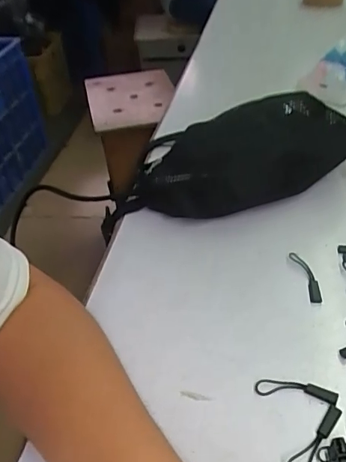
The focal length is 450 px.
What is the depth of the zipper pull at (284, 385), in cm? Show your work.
Edges: (254, 385), (338, 396)
Real size ~ 6.3 cm
Size in the image = sqrt((338 - 254)**2 + (396 - 385)**2) = 85 px
Distance = focal length * real size / size in the image = 450 * 6.3 / 85 = 33.4 cm
